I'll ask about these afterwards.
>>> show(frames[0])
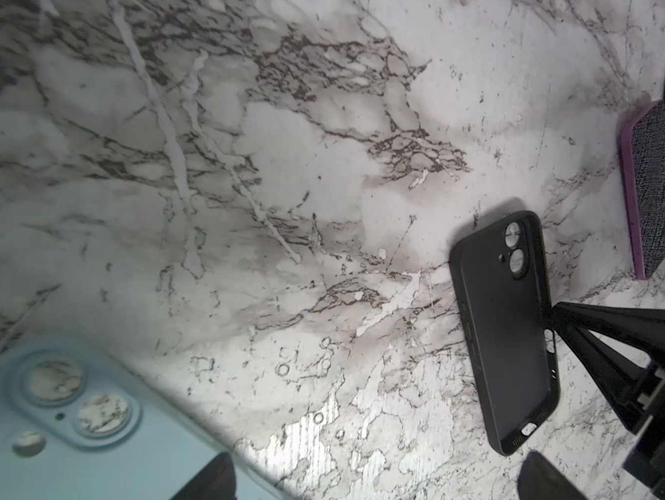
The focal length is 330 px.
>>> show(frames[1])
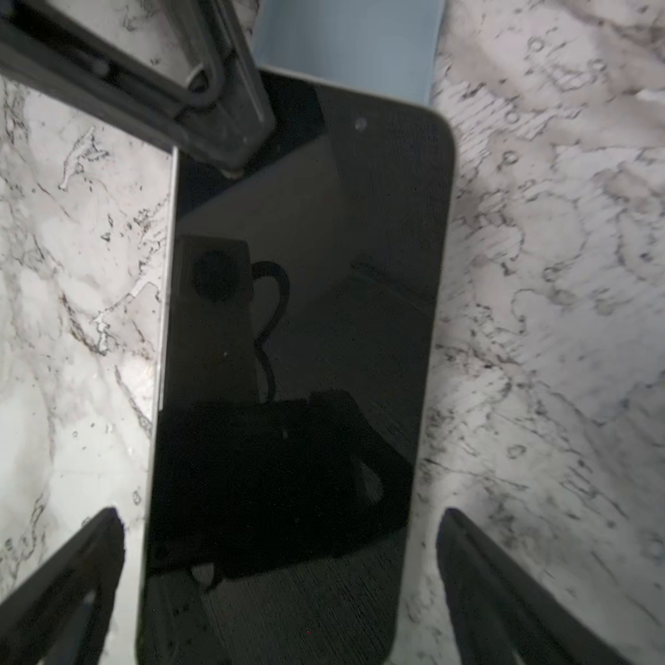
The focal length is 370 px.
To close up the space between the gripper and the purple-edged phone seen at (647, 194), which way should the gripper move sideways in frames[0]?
Right.

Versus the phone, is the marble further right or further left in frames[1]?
Right.

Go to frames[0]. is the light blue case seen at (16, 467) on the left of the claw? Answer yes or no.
Yes.

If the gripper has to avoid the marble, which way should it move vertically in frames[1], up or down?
Down.

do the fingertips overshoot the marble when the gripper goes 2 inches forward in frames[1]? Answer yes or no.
Yes.

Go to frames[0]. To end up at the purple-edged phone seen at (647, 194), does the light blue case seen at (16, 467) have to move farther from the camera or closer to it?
Farther.

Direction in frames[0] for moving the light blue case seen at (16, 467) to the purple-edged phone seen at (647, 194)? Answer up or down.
Up.

